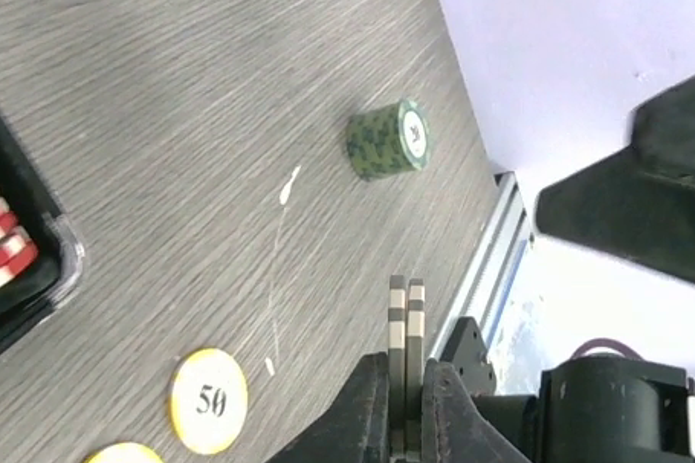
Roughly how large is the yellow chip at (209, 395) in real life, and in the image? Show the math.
Real size ~ 4.0 cm
Edge pixels: (209, 349), (209, 454)
Size in the image = 454 - 349 = 105 px
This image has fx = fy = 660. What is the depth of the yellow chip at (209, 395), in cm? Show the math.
Depth = focal length * real size / size in the image = 660 * 4.0 / 105 = 25.1 cm
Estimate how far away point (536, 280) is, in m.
0.674
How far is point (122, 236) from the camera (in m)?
0.231
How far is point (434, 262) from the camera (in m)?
0.466
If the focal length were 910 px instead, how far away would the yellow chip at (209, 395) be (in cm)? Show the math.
Depth = focal length * real size / size in the image = 910 * 4.0 / 105 = 34.7 cm
